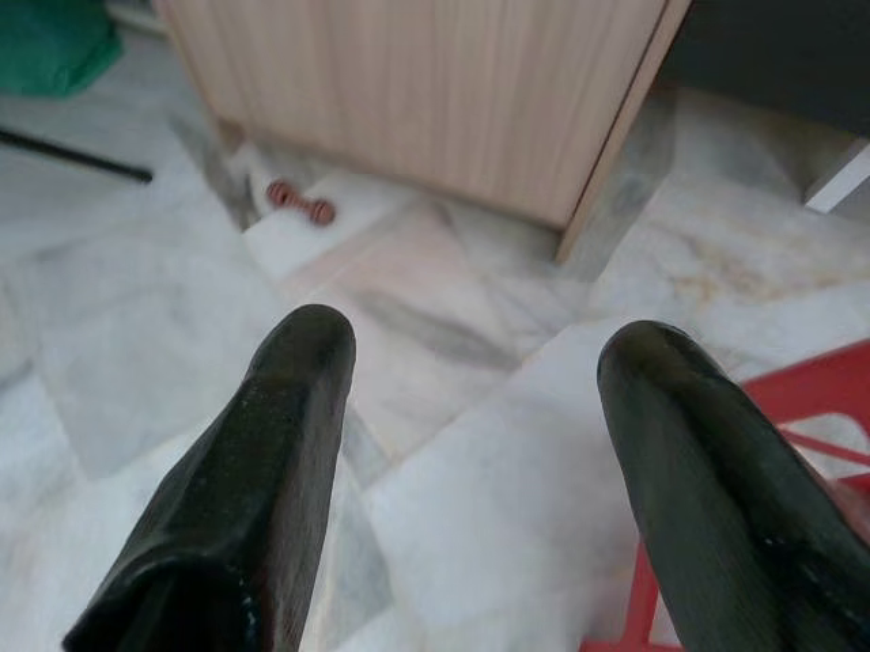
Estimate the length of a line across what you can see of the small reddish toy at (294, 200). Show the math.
Real span ≈ 12.1 cm
Edges: (267, 187), (333, 218)
Span in the image = √((333 − 267)² + (218 − 187)²) = 73 px
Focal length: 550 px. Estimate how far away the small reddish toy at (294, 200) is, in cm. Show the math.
Depth = focal length × real span ÷ span in the image = 550 × 12.1 ÷ 73 = 91.2 cm
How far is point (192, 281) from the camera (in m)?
0.83
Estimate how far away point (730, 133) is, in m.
1.00
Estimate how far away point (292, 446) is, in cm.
6.4
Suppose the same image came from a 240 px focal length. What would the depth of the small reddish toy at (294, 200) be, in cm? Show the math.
Depth = focal length × real span ÷ span in the image = 240 × 12.1 ÷ 73 = 39.8 cm
